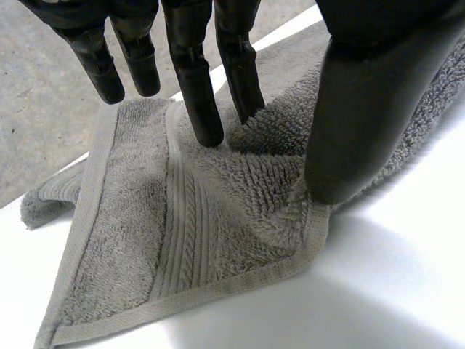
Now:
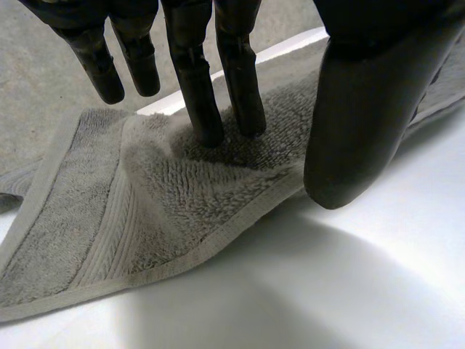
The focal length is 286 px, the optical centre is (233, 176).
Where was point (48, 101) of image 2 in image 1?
[71, 105]
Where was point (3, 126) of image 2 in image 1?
[31, 136]
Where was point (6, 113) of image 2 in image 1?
[33, 121]
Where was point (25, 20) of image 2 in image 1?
[39, 24]
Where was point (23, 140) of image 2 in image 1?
[52, 147]
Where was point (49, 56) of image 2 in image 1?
[67, 58]
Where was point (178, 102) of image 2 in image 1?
hidden
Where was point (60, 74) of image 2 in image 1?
[79, 76]
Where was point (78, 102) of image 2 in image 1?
[100, 103]
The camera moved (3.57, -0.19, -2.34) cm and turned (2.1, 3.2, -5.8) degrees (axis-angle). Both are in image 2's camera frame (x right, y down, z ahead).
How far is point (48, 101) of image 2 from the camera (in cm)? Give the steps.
Match in image 1: (71, 105)
Lens distortion: small
With the camera's turn undone = (71, 105) rotated by (-2.1, -3.2, 5.8) degrees = (59, 97)
Parallax in x = 59 - 48 = 11 px
Pixels from centre = 59 - 233 = -174 px
Depth = (focal length · move right - pixels from centre · move ahead) / parallax = (286 · 3.57 - (-174) · (-2.34)) / 11 = (1021.02 - 407.16) / 11 = 613.86 / 11 = 55.8 cm
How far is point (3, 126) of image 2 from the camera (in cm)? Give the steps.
Match in image 1: (31, 136)
Lens distortion: small
With the camera's turn undone = (31, 136) rotated by (-2.1, -3.2, 5.8) degrees = (12, 123)
Parallax in x = 12 - 3 = 9 px, too small to triangulate
Estimated depth ≈ 52.5 cm
